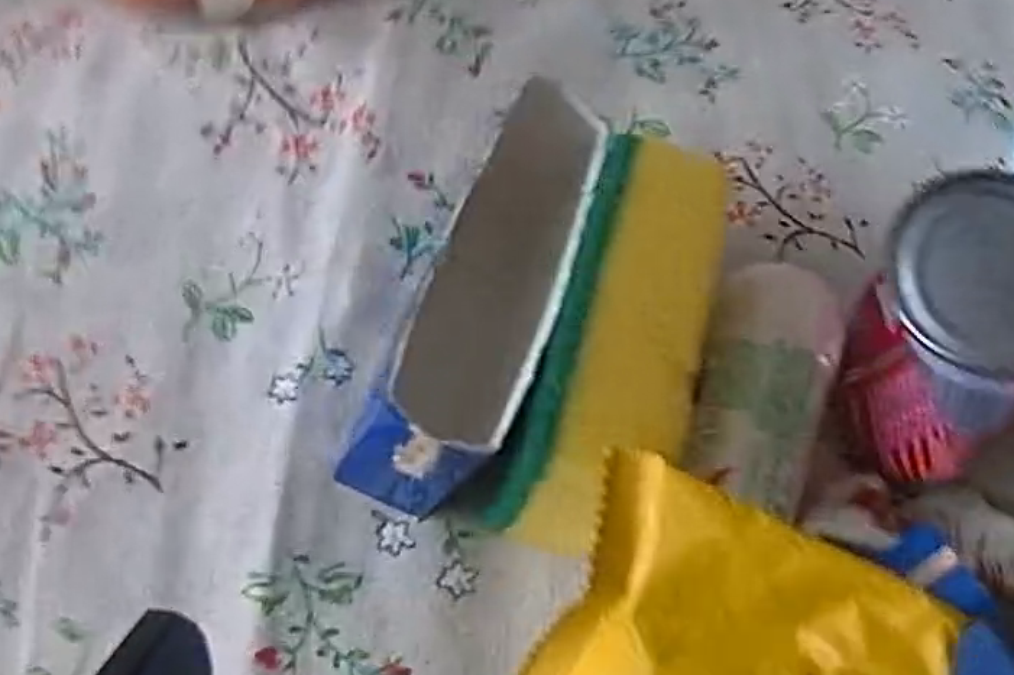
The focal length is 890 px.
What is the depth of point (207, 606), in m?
0.19
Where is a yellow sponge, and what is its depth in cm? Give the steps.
Pixel: (647, 321)
Edge pixels: (584, 338), (697, 375)
Span in pixels = √((697 - 584)² + (375 - 338)²) = 119 px
True span ≈ 2.4 cm
Depth = focal length · true span / span in pixels = 890 · 2.4 / 119 = 17.9 cm
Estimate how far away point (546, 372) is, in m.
0.17
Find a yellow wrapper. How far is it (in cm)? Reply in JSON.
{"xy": [767, 674], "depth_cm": 15.2}
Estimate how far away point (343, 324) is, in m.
0.23
